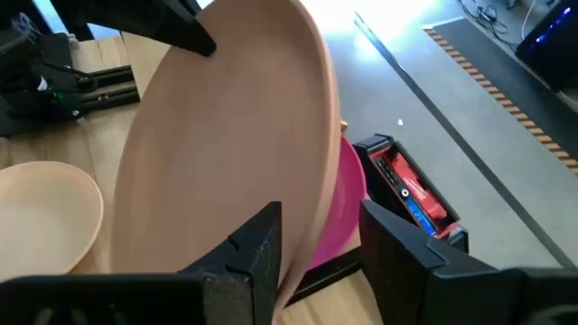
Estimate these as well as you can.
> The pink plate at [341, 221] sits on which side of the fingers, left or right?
Right.
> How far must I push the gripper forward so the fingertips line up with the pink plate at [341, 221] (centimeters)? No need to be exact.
Roughly 15 cm.
